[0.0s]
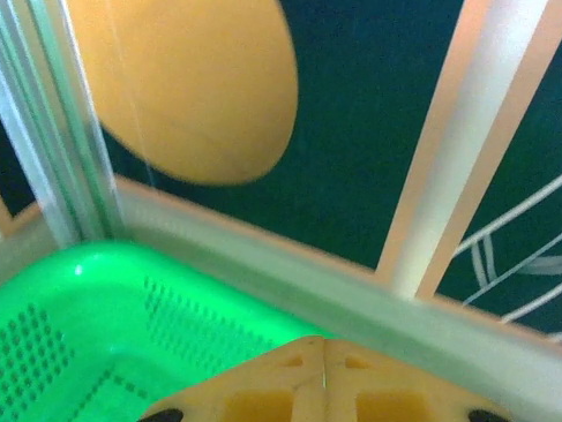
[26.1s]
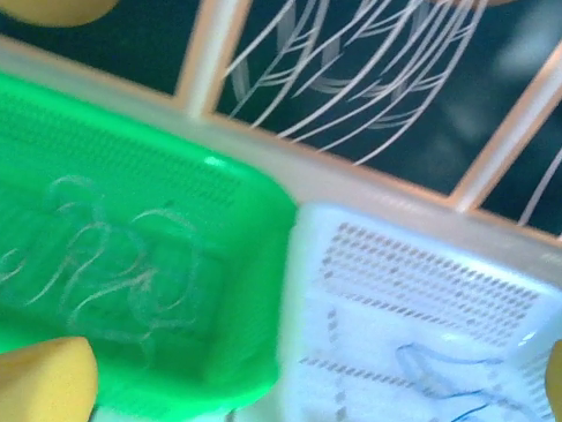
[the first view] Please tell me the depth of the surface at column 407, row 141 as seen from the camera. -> 9.2 inches.
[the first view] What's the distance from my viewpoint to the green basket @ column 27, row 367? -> 12.9 inches.
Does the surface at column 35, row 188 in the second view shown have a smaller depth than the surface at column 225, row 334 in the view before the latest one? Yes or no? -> No.
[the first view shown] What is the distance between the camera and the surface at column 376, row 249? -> 11.7 inches.
